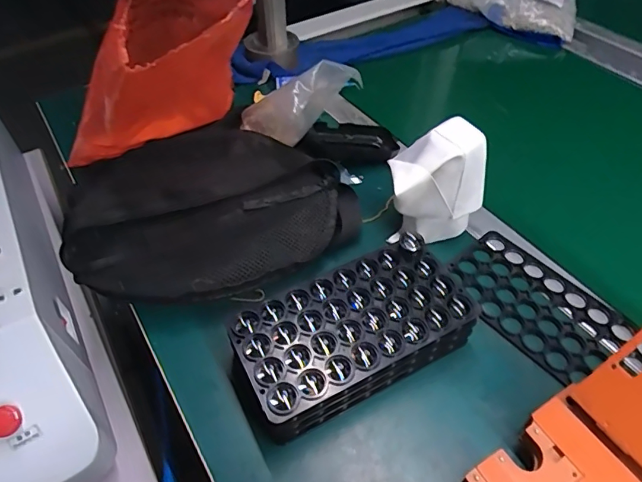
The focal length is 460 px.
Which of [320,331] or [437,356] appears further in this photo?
[437,356]

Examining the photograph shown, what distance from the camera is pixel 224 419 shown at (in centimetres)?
38.3

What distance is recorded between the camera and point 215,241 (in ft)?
1.558

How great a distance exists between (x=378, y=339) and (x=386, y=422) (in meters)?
0.072

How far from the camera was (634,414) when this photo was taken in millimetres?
315

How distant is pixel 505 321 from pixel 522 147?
621 mm

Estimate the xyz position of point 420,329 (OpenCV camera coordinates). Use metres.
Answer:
(0.082, 0.072, 0.372)

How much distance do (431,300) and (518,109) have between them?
66.7cm

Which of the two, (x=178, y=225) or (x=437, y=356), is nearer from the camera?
(x=437, y=356)

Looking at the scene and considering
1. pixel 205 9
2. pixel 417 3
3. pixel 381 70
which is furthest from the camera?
pixel 417 3

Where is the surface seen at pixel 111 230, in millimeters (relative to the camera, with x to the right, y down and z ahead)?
(-218, -11, 473)

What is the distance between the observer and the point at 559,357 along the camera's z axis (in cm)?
40.8

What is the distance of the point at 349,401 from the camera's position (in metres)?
0.372

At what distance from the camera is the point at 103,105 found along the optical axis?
0.447m

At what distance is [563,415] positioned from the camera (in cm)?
34.3

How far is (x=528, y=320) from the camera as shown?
43.1cm

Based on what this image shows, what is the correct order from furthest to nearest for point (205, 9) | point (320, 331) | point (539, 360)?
point (205, 9)
point (539, 360)
point (320, 331)

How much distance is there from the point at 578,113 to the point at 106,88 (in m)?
0.809

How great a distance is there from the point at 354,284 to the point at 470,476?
169 millimetres

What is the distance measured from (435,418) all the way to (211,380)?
194 mm

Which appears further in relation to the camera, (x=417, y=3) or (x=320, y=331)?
(x=417, y=3)

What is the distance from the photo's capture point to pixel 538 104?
2.877 ft

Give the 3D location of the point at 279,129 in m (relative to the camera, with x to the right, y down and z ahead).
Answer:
(-0.054, -0.144, 0.588)
